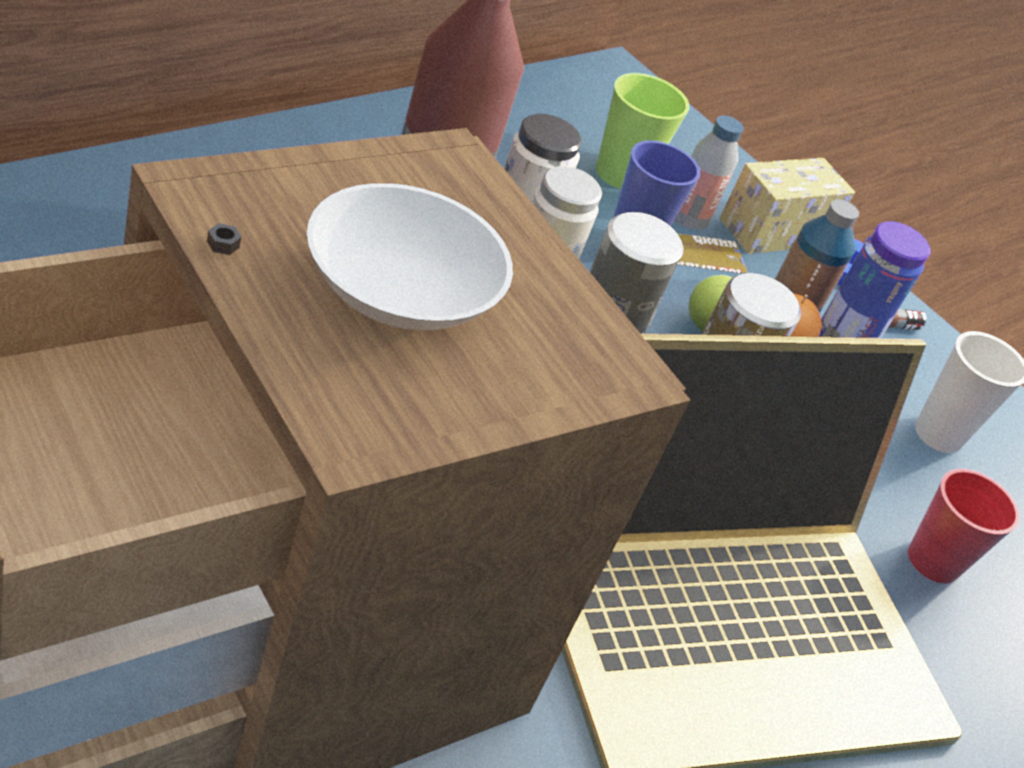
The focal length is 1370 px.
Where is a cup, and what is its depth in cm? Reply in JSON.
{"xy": [969, 391], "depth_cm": 128.5}
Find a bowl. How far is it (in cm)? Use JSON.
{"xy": [408, 256], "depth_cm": 79.5}
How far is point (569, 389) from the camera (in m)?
0.757
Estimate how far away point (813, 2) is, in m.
4.111
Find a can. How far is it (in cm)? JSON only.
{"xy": [637, 264], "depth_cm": 125.5}
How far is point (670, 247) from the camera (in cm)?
127.3
